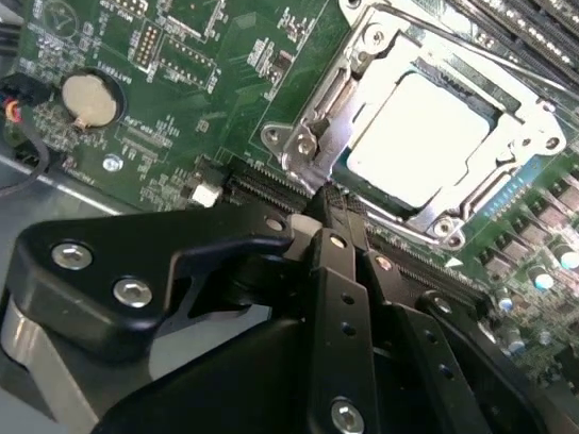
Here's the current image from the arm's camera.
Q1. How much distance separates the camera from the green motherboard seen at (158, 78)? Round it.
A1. 16 cm

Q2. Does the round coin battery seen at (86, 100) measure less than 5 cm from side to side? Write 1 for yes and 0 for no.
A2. 1

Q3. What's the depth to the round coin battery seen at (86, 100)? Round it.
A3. 16 cm

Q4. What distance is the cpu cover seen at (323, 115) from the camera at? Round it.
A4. 16 cm

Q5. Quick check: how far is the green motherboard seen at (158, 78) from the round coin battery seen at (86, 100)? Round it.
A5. 3 cm

